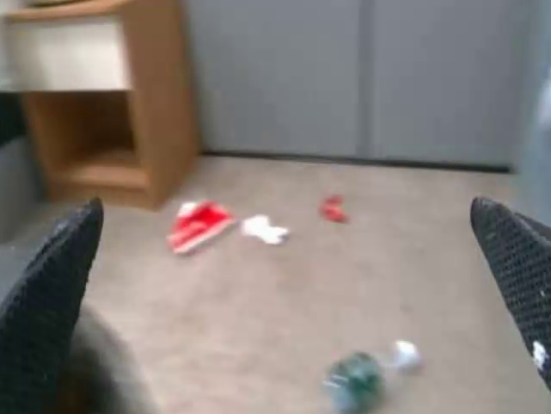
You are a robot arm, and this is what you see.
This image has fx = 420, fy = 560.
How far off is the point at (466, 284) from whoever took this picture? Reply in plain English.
From where the picture was taken, the point at (466, 284) is about 89.3 centimetres away.

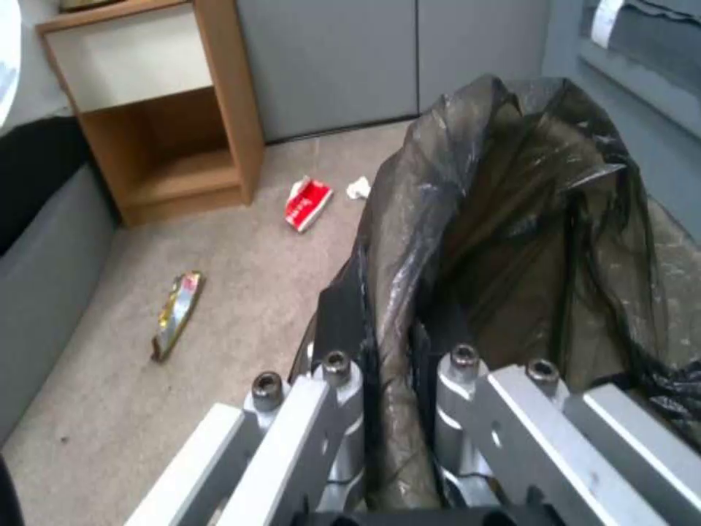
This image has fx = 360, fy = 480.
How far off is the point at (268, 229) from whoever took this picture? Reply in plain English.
From where the picture was taken, the point at (268, 229) is about 100.7 centimetres away.

